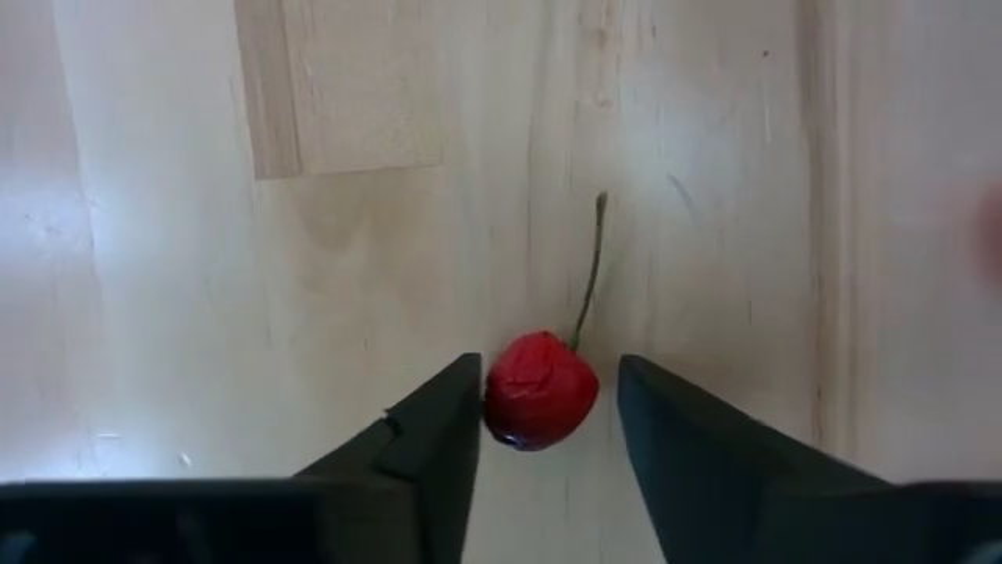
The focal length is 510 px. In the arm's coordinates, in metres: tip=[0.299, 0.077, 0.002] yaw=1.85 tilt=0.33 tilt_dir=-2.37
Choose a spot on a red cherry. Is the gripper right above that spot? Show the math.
Red cherry: pixel (540, 394)
Where the gripper would land: (552, 375)
Gap right in the image ≈ -0.002 m
Gap up in the image ≈ -0.002 m
Image right, in the arm's axes = (cos(yaw), sin(yaw)) = (cos(1.85), sin(1.85)) = (-0.276, 0.961)
Image up, in the arm's axes = (-sin(yaw), cos(yaw)) = (-0.961, -0.276)
Move = gap right * image right + gap up * image up = -0.002 * (-0.276, 0.961) + (-0.002) * (-0.961, -0.276) = (0.002, -0.001) m
New position = tip + move = (0.299, 0.077) + (0.002, -0.001) = (0.301, 0.076) m
Distance to move = sqrt(0.002^2 + (-0.001)^2) = 0.002 m
Lined up (within 0.02 m)? 0.002 < 0.02, so yes
